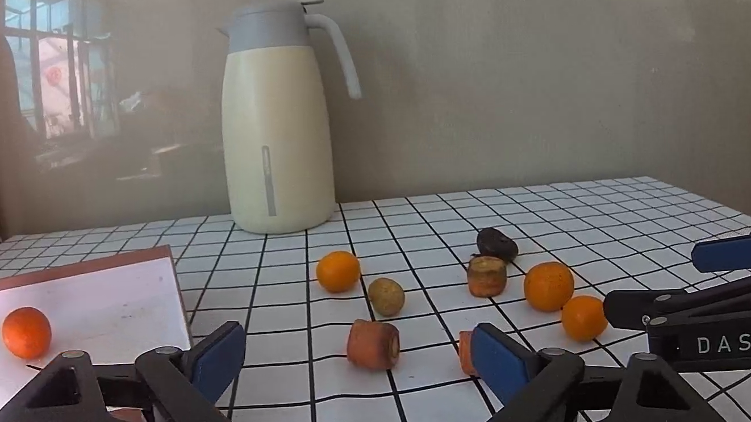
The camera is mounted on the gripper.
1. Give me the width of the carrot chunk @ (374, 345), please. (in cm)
approx. 3.2 centimetres
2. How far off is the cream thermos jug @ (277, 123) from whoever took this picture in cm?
approx. 46.0 centimetres
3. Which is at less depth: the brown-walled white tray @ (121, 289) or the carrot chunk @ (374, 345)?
the carrot chunk
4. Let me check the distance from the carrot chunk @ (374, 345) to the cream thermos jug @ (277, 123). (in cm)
approx. 30.4 centimetres
